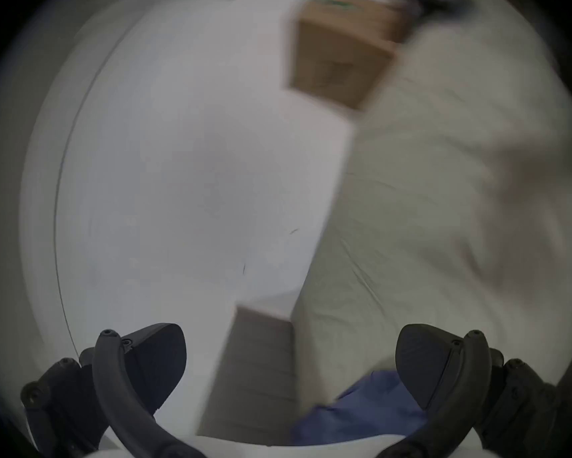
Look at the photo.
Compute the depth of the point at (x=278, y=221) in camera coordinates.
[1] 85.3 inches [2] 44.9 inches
2
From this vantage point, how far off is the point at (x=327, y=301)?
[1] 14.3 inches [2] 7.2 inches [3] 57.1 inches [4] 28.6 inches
4
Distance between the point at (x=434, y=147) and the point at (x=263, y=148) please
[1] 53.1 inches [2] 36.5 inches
2
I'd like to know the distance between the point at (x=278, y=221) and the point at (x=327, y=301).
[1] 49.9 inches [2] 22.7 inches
2
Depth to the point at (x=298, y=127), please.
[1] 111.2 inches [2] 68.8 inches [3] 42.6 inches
3
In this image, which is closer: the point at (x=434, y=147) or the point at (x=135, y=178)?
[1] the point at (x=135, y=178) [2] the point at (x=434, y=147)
2
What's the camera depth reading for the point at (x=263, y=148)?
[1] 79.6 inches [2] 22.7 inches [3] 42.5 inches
3
